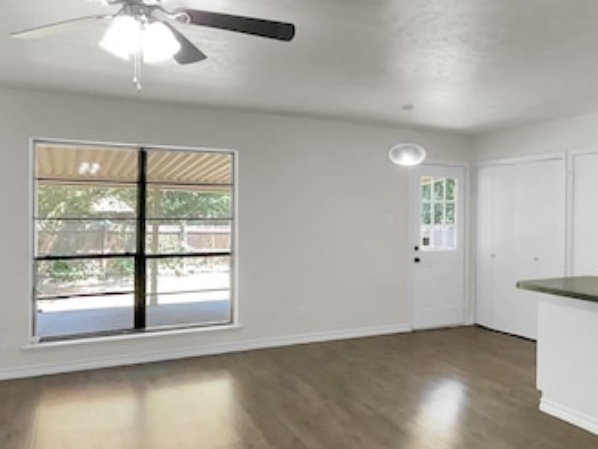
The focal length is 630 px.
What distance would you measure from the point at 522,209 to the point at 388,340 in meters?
2.16

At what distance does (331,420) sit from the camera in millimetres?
4219

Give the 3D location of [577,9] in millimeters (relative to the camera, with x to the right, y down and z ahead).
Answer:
(1433, -1102, 3187)

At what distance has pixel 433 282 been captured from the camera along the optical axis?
765cm

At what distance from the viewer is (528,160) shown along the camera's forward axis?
22.6ft

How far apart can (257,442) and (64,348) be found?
9.34ft

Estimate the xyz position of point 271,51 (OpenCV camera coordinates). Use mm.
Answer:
(-142, -1085, 4286)

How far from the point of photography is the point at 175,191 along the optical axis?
7369 millimetres

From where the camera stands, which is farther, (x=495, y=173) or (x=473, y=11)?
(x=495, y=173)

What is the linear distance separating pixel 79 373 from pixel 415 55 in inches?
161

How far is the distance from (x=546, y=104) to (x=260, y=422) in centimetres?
379

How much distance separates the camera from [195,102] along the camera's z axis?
6329 mm

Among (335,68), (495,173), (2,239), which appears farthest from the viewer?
(495,173)

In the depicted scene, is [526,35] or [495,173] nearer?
[526,35]

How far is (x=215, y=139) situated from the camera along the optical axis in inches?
261

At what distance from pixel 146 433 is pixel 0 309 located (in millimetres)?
2383

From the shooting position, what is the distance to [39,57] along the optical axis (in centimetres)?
480

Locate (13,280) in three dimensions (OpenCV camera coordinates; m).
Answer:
(-2.41, 0.53, 5.92)

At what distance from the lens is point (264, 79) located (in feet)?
16.8

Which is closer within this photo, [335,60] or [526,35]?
[526,35]

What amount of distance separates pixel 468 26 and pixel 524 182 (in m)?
3.83

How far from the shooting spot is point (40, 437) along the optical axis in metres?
4.23

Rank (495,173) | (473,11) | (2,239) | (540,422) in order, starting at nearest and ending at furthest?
(473,11)
(540,422)
(2,239)
(495,173)
